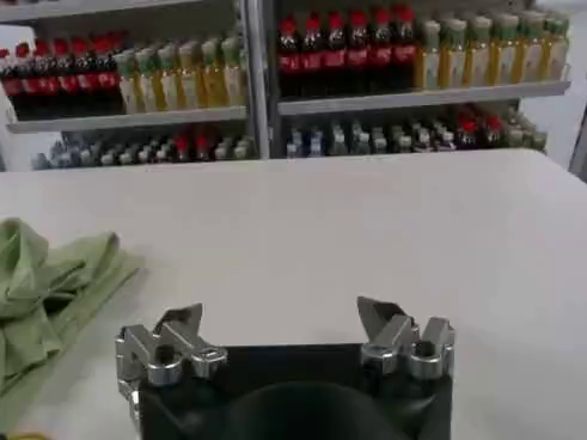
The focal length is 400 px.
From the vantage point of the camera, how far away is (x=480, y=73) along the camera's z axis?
49.15 inches

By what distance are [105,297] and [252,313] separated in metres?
0.138

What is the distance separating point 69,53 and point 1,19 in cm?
22.0

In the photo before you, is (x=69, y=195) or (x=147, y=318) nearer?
(x=147, y=318)

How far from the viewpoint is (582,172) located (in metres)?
1.173

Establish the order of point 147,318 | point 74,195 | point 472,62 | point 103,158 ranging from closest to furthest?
point 147,318, point 74,195, point 472,62, point 103,158

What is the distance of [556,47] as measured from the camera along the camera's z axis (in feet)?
3.962

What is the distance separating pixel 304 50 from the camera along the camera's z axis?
49.10 inches

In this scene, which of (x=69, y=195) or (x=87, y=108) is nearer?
(x=69, y=195)

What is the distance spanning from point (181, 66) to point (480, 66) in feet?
3.073

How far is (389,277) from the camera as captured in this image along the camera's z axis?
0.360 meters

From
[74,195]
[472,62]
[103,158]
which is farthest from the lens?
[103,158]

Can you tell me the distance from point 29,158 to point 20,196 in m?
1.840

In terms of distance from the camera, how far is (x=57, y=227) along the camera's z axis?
48.6 cm

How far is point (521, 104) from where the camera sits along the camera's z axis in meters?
1.690

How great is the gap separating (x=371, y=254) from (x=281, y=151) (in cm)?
100.8

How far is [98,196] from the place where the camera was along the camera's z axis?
0.563 metres

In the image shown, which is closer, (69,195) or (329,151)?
(69,195)

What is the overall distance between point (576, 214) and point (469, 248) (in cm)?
14.1

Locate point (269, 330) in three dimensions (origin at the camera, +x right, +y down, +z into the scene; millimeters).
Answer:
(-19, 87, 308)

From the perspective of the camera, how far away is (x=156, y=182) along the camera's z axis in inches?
23.46

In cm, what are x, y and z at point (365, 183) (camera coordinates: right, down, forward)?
(9.6, -4.9, 54.2)

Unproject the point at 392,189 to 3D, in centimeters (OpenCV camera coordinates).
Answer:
(12.8, -3.9, 52.1)
